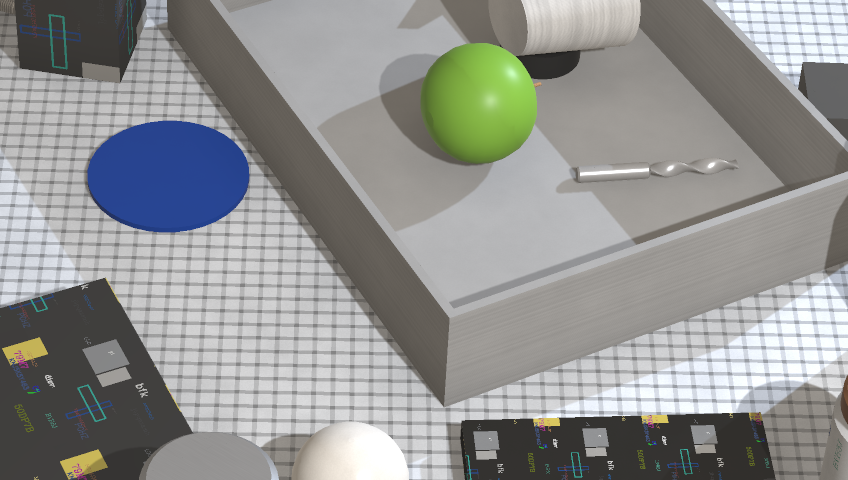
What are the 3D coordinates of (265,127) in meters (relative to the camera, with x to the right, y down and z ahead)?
(-0.102, -0.073, 1.782)

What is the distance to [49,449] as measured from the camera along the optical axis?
5.085ft

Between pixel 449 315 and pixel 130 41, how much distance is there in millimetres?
386

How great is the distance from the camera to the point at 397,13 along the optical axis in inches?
75.52

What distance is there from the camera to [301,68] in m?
1.870

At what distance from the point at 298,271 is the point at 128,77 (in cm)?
22.1

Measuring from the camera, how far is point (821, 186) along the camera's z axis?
1694mm

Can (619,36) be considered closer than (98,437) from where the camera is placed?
No

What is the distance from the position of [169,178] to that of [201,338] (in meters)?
0.144

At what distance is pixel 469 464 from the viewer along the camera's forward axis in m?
1.593

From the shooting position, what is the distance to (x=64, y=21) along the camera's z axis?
1.827 meters

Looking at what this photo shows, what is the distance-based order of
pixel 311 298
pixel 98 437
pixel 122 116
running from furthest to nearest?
1. pixel 122 116
2. pixel 311 298
3. pixel 98 437

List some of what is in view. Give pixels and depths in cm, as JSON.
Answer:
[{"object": "coaster", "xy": [168, 176], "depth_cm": 178.3}]

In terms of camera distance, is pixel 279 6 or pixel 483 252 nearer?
pixel 483 252

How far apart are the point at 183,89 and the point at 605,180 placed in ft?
0.961

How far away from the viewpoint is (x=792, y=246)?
1.717 m

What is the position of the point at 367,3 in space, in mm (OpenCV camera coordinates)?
(-39, -165, 1925)

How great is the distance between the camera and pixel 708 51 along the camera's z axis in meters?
1.839
